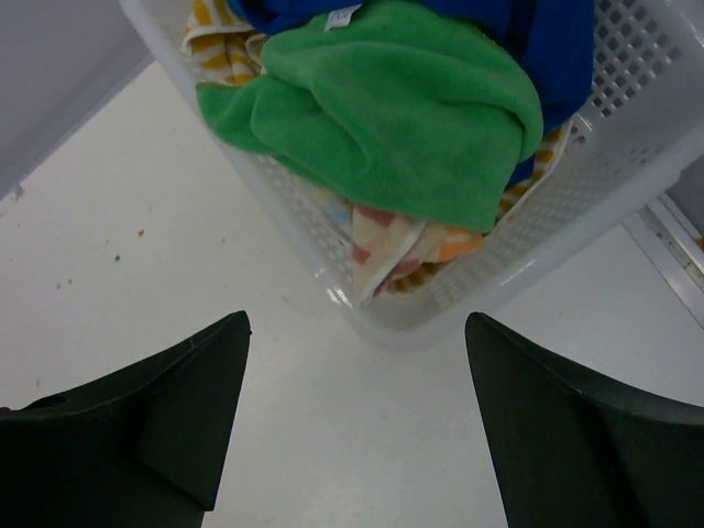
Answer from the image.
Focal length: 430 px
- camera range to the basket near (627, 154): 27.8 cm
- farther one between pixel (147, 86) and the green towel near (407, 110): Pixel (147, 86)
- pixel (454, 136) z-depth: 23.6 cm
